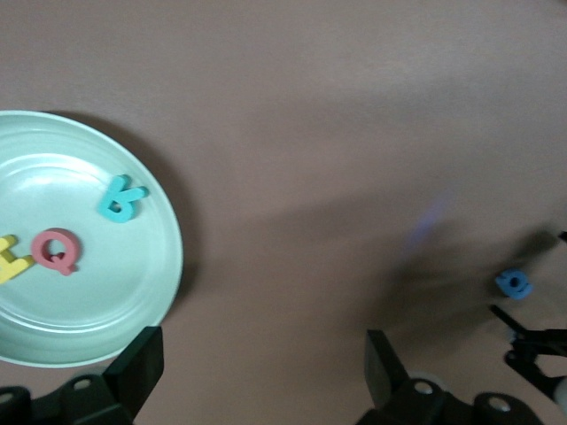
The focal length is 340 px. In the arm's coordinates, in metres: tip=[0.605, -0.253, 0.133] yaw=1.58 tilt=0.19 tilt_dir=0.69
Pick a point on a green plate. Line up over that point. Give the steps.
Green plate: pixel (77, 319)
Spot straight below the gripper: (255, 252)
Offset right in the picture: about -0.152 m
Offset up in the picture: about -0.050 m
Picture right, in the arm's axes = (cos(yaw), sin(yaw)) = (cos(1.58), sin(1.58)) = (-0.009, 1.000)
Picture up, in the arm's axes = (-sin(yaw), cos(yaw)) = (-1.000, -0.009)
Move = offset right * picture right + offset up * picture up = -0.152 * (-0.009, 1.000) + (-0.050) * (-1.000, -0.009) = (0.051, -0.152) m
New position = tip + move = (0.605, -0.253) + (0.051, -0.152) = (0.656, -0.405) m
Length of the move = sqrt(0.051^2 + (-0.152)^2) = 0.160 m
Already lined up (within 0.02 m)? 0.160 >= 0.02, so no
